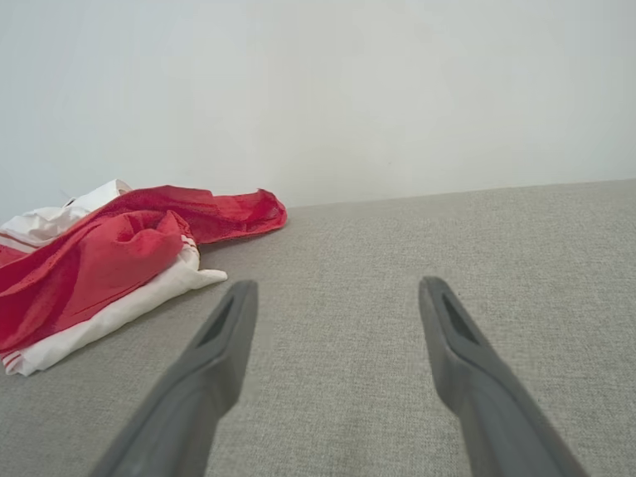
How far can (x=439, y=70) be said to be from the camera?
19.76 inches

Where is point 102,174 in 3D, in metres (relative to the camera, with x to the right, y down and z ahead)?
(-0.356, -0.105, 0.713)

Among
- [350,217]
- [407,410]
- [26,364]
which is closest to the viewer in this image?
[407,410]

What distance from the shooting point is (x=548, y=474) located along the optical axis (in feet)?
0.18

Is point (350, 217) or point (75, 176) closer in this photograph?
point (350, 217)

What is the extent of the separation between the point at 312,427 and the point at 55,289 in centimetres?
21.2

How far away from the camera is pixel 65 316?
290 millimetres

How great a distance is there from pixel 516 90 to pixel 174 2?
0.45 meters

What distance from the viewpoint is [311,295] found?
0.28 metres

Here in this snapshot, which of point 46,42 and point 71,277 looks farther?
point 46,42

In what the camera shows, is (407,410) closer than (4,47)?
Yes

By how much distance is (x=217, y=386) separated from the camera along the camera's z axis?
0.259ft

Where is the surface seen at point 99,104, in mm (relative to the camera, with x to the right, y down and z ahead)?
(-328, -202, 657)

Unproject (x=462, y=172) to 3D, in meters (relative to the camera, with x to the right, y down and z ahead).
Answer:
(0.196, -0.090, 0.544)

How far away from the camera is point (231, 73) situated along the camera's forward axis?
579mm

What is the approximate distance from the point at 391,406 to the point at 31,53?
74.9 centimetres

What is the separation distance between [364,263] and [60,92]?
2.009 ft

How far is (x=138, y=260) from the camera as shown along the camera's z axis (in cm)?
29.6

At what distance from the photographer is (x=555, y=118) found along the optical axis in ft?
1.59

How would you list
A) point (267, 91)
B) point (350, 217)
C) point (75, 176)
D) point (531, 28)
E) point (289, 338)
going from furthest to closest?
point (75, 176) → point (267, 91) → point (531, 28) → point (350, 217) → point (289, 338)

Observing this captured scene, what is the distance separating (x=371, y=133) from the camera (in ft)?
1.83

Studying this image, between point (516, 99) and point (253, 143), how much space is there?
0.36 meters

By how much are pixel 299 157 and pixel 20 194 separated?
550 mm
